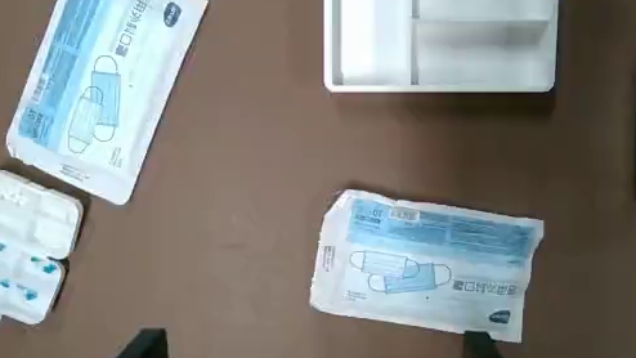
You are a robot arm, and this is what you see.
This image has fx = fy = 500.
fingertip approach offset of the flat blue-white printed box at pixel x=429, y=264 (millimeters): 388
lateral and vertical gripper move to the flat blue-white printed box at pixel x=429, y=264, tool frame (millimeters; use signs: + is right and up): [+95, -97]
